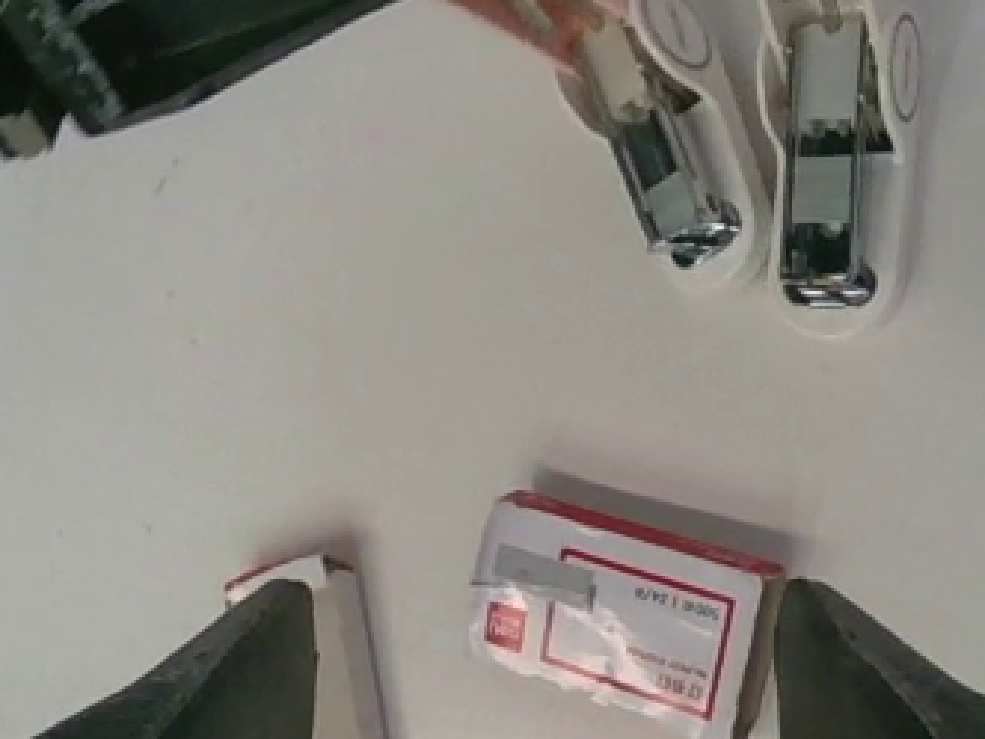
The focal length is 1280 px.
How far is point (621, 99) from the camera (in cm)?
27.2
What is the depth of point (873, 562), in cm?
26.2
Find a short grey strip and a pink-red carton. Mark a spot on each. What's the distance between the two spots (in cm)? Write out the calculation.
Short grey strip: pixel (550, 574), depth ≈ 28.3 cm
Pink-red carton: pixel (627, 615), depth ≈ 27.4 cm
Gap across the image ≈ 1.8 cm
Depth gap = 28.3 - 27.4 = 0.9 cm
Total distance = sqrt(gap across the image^2 + depth gap^2) = sqrt(1.8^2 + 0.9^2) = 2.0 cm
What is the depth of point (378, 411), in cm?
32.6
